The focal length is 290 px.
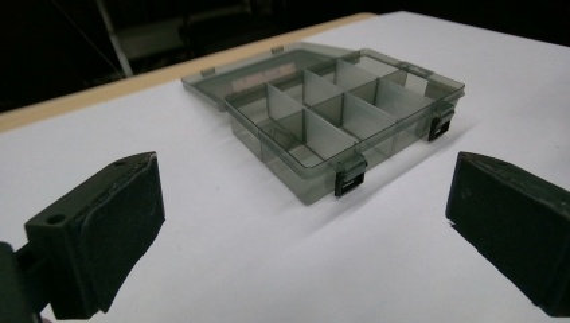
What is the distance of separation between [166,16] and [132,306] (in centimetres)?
172.8

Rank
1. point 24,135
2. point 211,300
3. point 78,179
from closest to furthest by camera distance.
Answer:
point 211,300, point 78,179, point 24,135

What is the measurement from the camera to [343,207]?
0.741ft

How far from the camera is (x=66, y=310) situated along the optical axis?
0.061 meters

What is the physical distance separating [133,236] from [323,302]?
0.434 ft

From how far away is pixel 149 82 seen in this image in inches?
17.06

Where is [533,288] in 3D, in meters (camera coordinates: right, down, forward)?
(0.056, 0.029, 0.066)

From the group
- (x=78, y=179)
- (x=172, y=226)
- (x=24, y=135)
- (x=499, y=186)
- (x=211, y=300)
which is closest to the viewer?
(x=499, y=186)

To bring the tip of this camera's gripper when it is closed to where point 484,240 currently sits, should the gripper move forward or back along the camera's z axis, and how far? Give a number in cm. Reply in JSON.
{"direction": "back", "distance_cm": 3.3}

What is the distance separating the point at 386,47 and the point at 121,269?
489mm

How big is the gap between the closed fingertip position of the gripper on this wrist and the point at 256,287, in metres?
0.107

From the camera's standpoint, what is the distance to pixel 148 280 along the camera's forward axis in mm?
187

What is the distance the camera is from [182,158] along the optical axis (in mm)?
278

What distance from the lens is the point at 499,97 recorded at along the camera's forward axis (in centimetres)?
34.2

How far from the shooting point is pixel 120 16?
1477 millimetres

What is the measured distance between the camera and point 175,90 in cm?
38.2

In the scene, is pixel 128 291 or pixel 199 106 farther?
pixel 199 106

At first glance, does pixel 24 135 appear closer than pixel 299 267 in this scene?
No

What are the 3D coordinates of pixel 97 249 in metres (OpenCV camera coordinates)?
(-0.041, 0.019, 0.063)

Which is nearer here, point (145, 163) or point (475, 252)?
point (145, 163)

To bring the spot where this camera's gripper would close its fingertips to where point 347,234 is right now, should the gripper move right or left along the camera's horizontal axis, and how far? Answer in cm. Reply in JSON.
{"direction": "right", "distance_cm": 3.5}

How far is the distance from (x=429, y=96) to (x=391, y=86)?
0.054 m

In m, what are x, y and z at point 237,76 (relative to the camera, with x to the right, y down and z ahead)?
(-0.065, -0.117, 0.397)

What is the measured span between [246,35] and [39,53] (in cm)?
97.2

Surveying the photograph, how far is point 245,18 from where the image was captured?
4.535 ft

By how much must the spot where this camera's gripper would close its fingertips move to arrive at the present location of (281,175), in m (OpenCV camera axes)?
(-0.013, 0.010, 0.135)

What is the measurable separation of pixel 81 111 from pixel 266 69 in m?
0.239
